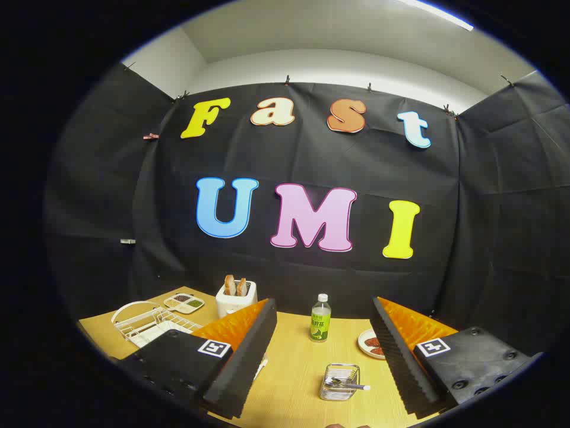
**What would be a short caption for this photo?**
Gripper over a tabletop with colorful wall letters

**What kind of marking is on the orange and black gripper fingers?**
Each finger has a small square black-and-white marker on it.

**How far away from the viewer does the green-labelled bottle seen at <320, 318> sit, in mm? Number only.**
480

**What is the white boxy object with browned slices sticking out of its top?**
A toaster

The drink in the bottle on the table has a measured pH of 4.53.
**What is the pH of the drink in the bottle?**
4.53

